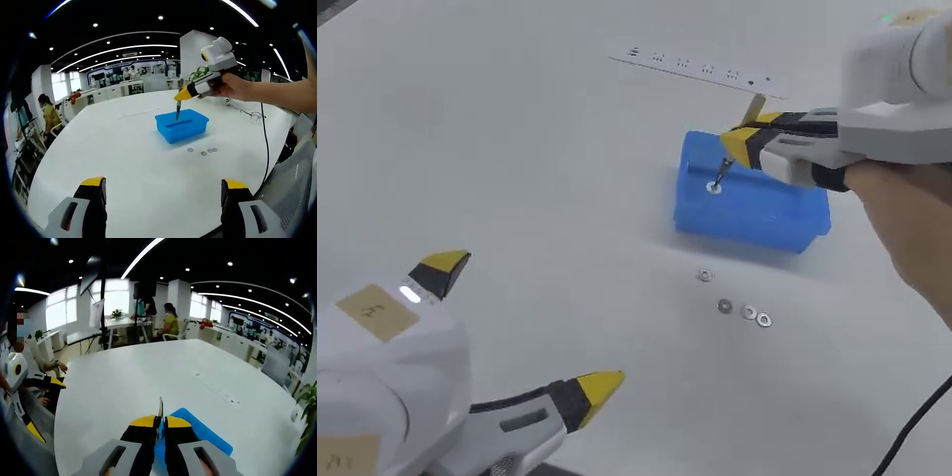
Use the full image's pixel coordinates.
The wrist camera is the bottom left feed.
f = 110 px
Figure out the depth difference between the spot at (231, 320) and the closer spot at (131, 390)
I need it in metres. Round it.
3.6 m
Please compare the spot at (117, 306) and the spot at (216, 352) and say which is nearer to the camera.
the spot at (216, 352)
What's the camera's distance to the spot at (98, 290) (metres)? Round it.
2.8 m
